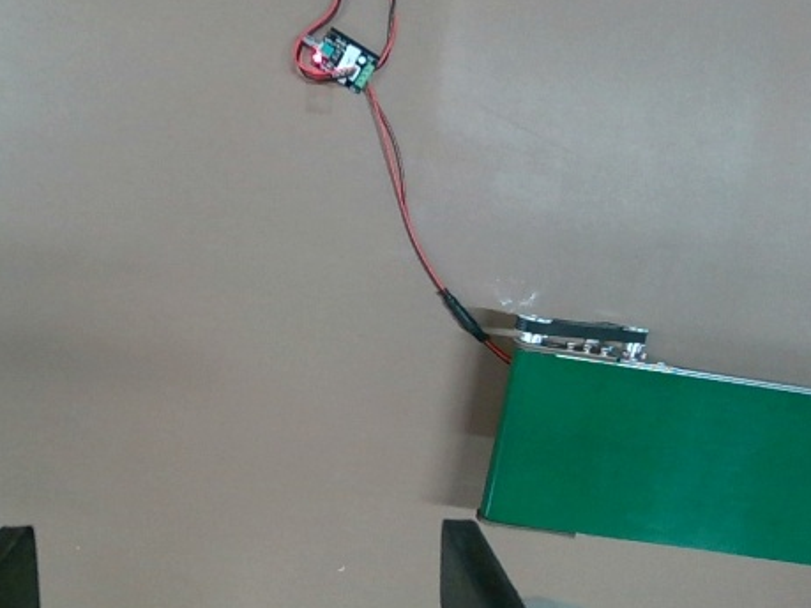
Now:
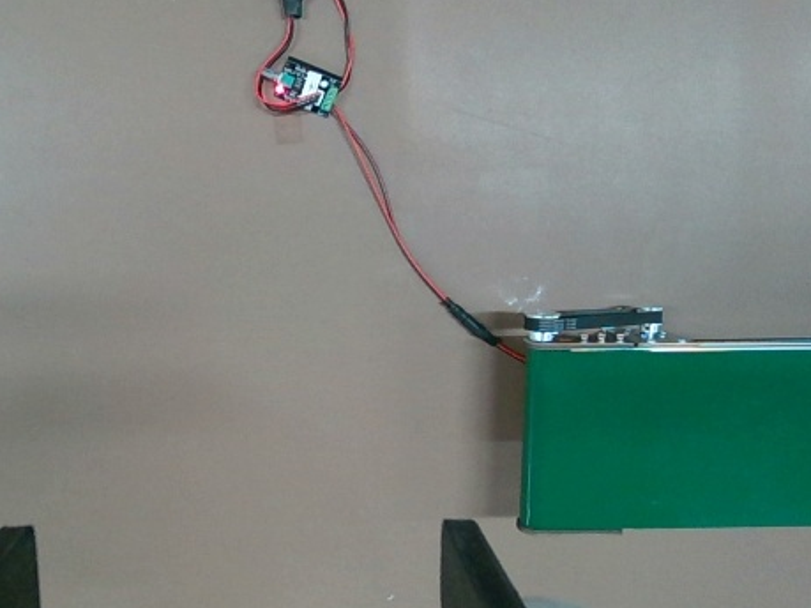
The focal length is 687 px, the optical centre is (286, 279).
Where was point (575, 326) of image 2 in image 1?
[563, 333]
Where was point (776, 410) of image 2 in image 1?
[737, 442]
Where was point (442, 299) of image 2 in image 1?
[440, 289]
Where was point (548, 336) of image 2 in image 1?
[537, 339]
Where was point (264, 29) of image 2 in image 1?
out of view
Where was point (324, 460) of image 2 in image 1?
[300, 427]
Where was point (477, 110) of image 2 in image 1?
[504, 111]
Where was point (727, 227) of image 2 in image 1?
[719, 263]
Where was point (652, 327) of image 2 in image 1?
[635, 347]
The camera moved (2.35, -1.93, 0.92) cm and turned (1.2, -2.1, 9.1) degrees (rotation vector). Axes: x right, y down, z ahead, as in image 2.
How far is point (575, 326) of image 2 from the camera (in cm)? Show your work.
Match in image 1: (563, 333)
Lens distortion: small
Without the rotation = (563, 333) rotated by (-1.2, 2.1, -9.1) degrees = (599, 301)
Shift in y = 301 - 326 = -25 px
Pixels from centre = 301 - 279 = 22 px
Depth = (focal length * move down - pixels from centre * move ahead) / shift = (687 * (-1.93) - 22 * 0.92) / (-25) = (-1325.91 - 20.24) / (-25) = -1346.15 / (-25) = 53.8 cm
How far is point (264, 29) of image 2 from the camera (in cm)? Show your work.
Match in image 1: out of view, so can't triangulate
Depth by eye ≈ 56.8 cm
